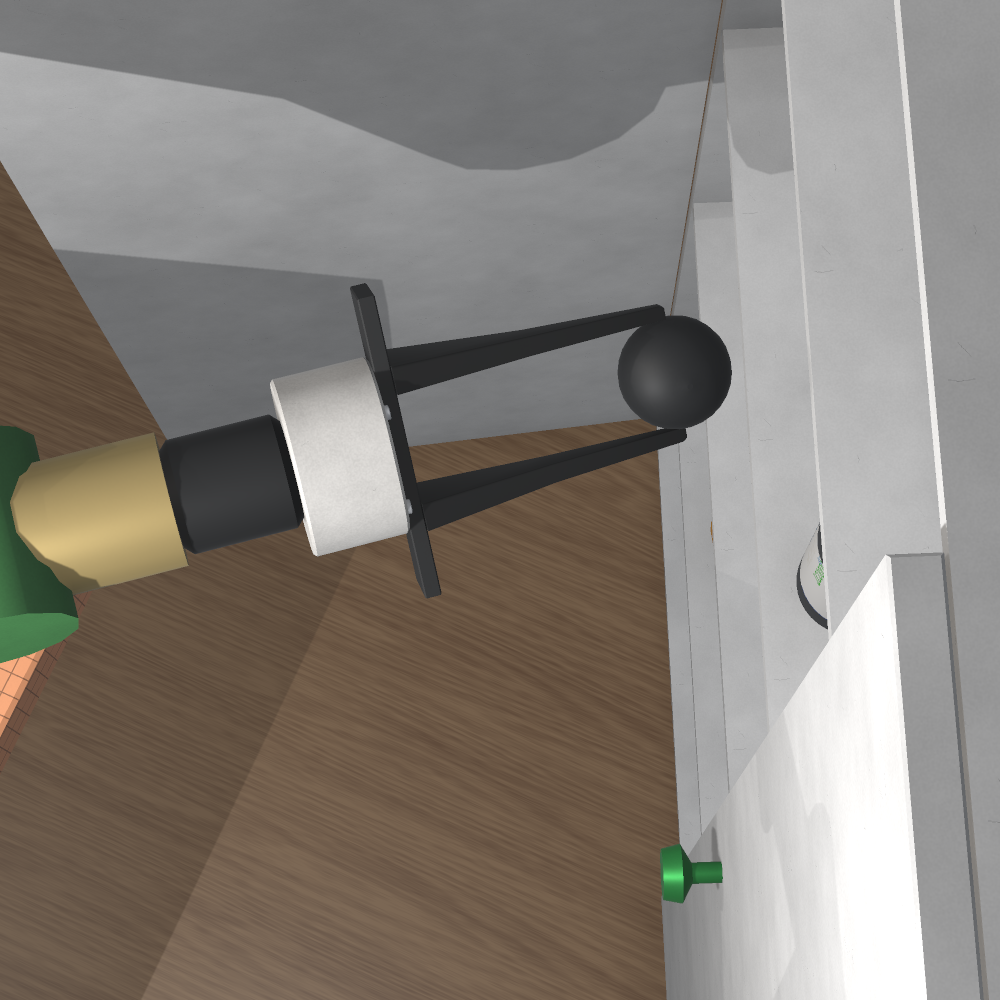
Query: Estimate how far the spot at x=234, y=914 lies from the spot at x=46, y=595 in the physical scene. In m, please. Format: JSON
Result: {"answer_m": 0.88}
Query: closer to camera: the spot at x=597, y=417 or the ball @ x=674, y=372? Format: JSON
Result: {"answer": "ball @ x=674, y=372"}
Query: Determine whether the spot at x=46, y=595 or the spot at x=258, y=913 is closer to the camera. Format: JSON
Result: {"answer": "spot at x=46, y=595"}
